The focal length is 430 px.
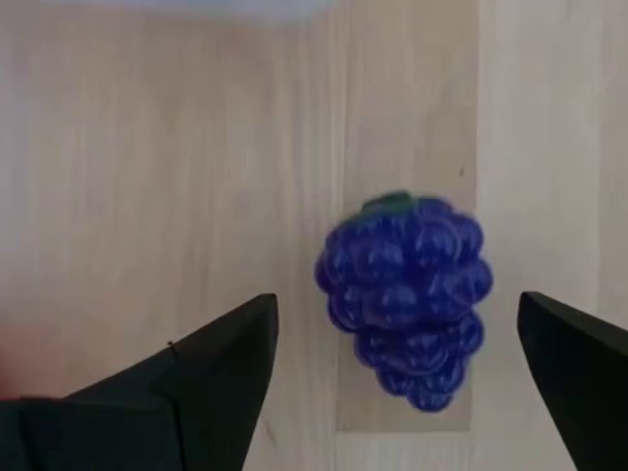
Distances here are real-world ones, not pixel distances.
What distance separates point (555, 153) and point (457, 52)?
5.1 centimetres

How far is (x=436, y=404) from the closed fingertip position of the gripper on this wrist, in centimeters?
3.5

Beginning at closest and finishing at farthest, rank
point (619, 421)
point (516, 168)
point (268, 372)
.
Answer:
point (619, 421) → point (268, 372) → point (516, 168)

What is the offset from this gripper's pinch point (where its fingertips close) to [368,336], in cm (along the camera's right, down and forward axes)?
(-0.7, 0.8, 0.6)

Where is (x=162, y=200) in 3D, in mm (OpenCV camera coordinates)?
(-52, -12, 153)

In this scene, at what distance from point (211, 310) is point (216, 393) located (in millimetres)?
80

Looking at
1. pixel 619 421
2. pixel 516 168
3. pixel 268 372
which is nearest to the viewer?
pixel 619 421

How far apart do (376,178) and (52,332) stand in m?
0.12

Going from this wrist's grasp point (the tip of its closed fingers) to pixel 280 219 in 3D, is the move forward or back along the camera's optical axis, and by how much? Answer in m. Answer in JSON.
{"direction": "forward", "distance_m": 0.043}

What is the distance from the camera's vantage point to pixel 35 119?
0.16 m

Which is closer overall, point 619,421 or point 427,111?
point 619,421

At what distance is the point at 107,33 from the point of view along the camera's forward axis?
0.512ft

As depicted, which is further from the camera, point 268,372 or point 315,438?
point 315,438

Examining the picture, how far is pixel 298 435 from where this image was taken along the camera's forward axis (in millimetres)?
148

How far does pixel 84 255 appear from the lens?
15.4 cm

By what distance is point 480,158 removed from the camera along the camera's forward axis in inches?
5.81

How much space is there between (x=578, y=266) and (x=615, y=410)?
9.3 cm

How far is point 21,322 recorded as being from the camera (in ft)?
0.51

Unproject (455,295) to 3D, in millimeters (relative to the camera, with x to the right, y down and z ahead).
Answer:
(36, 15, 103)

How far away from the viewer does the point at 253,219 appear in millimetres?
151

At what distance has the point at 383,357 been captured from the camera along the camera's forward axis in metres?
0.11

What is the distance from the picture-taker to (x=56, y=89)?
15.6 centimetres

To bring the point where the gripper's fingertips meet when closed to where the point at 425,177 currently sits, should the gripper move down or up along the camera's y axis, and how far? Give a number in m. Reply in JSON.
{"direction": "up", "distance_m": 0.040}

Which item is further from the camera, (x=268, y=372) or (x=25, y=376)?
(x=25, y=376)

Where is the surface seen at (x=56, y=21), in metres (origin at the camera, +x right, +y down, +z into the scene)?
(-0.089, -0.075, 0.157)

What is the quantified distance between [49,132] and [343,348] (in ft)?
0.42

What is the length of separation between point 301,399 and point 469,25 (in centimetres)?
14.7
